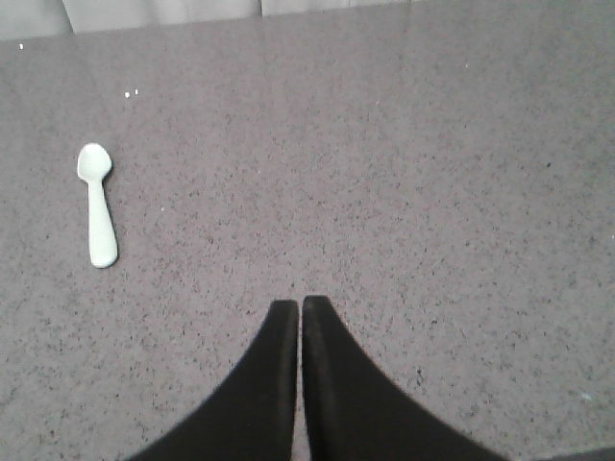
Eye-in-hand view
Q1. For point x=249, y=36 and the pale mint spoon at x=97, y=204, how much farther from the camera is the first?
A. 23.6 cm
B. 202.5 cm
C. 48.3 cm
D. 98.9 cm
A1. A

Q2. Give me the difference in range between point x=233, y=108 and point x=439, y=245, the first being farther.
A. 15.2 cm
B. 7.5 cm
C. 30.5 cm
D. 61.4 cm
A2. A

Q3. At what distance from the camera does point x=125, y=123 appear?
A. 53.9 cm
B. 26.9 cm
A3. A

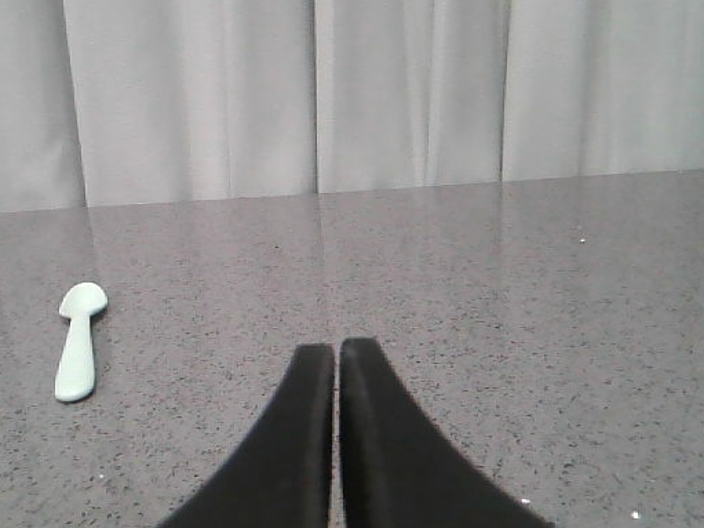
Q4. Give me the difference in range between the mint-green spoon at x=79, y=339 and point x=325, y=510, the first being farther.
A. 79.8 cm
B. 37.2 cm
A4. B

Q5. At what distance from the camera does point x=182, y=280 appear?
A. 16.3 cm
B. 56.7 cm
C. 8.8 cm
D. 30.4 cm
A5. B

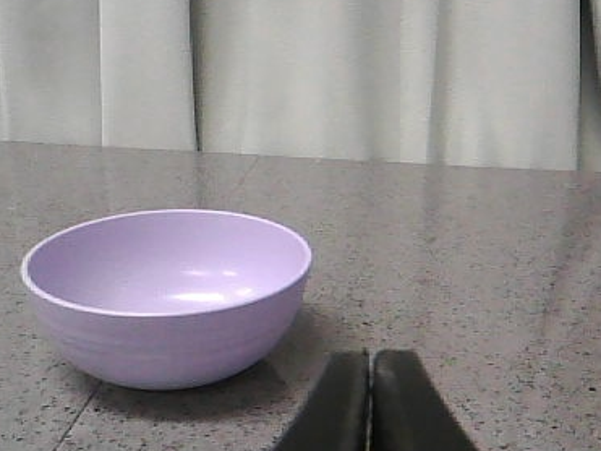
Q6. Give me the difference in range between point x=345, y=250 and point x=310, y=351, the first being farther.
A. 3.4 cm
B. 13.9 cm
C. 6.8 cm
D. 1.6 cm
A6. B

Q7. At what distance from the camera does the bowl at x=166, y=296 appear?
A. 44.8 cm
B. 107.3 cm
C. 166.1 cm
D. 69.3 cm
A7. A

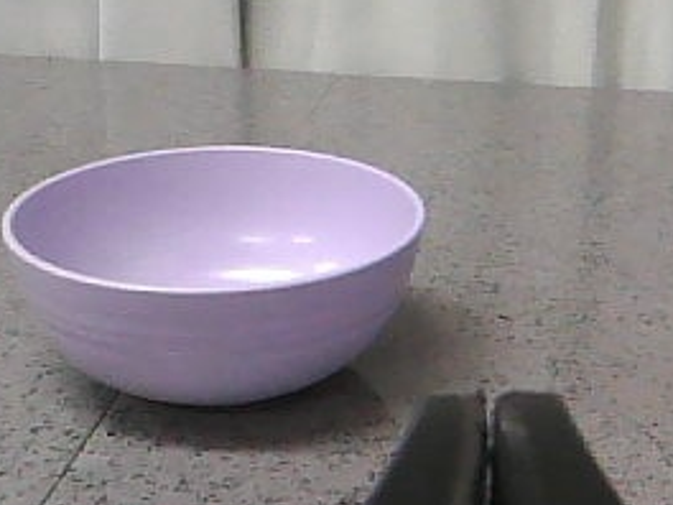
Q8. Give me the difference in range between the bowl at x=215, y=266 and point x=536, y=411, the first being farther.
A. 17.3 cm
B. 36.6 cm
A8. B

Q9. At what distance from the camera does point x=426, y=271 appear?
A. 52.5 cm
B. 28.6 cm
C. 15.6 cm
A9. A

